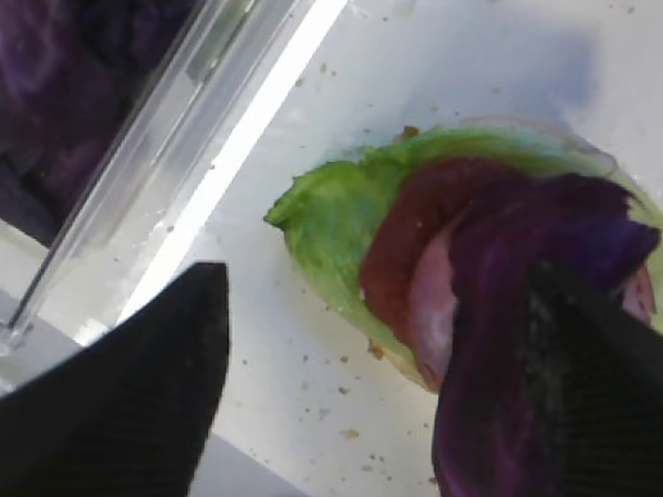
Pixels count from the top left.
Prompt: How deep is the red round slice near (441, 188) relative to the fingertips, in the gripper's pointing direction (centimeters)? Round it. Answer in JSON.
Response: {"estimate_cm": 6}

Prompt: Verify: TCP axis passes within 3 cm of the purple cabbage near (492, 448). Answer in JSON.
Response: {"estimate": false}

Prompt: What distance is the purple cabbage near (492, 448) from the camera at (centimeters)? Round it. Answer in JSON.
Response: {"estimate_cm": 14}

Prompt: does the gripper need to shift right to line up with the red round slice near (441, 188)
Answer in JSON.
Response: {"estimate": true}

